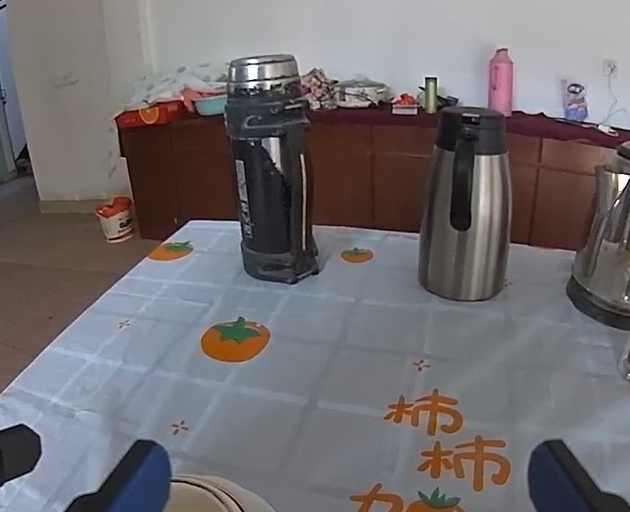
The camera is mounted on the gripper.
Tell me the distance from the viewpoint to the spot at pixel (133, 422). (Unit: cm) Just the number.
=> 47.6
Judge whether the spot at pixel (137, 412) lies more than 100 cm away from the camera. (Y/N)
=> N
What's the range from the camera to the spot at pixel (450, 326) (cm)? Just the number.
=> 60.0
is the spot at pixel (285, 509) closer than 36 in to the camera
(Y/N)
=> Y
